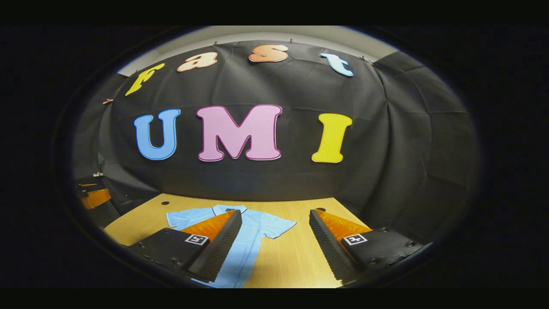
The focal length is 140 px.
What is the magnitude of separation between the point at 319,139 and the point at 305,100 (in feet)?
0.851

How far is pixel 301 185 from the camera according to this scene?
79.2cm

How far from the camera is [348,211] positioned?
2.213 feet

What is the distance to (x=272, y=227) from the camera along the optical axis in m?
0.533

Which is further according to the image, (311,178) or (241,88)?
(311,178)

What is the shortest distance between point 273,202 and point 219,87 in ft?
2.700

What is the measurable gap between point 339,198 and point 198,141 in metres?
0.984

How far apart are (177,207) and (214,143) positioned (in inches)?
19.21

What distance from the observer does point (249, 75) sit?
0.611 meters

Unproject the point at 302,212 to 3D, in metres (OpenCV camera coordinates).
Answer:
(0.151, 0.346, 0.706)

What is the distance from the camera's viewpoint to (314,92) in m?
0.667

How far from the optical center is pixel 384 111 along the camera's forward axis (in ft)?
2.361

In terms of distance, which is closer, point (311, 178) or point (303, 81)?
point (303, 81)

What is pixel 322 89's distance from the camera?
26.28 inches

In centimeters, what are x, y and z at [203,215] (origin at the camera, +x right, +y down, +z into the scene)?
(-37.7, 34.6, 59.4)

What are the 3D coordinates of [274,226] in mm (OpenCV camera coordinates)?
(-3, 348, 540)

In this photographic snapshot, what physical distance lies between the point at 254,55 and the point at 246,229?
1023 mm

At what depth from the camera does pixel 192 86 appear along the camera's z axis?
550 millimetres

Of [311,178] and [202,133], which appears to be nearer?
[202,133]

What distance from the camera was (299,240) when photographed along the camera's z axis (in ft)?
1.443

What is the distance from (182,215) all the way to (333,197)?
0.956 metres
